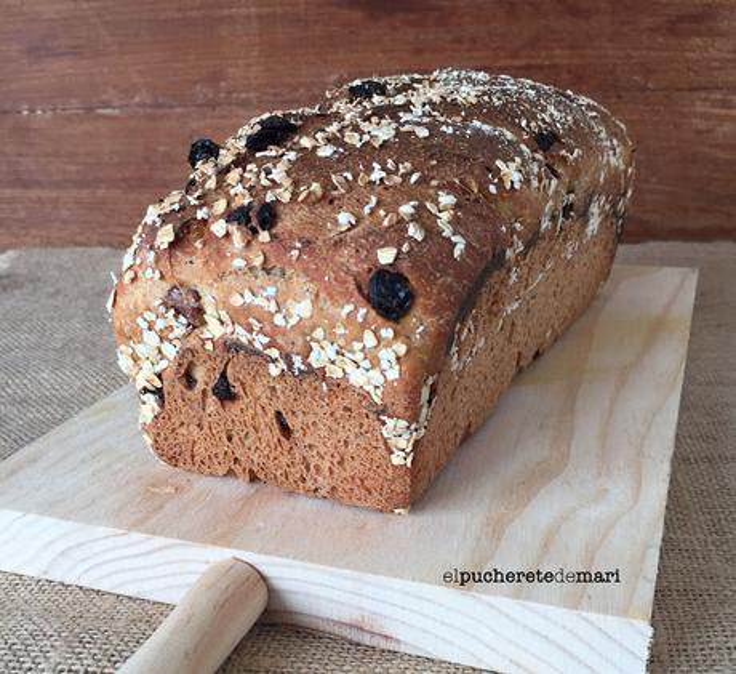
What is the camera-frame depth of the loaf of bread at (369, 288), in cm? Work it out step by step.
Edges: (116, 279), (606, 279)
Physical size across the line of sight ~ 18.7 cm
Size in the image = 606 - 116 = 490 px
Focal length ~ 820 px
Distance = focal length * physical size / size in the image = 820 * 18.7 / 490 = 31.3 cm
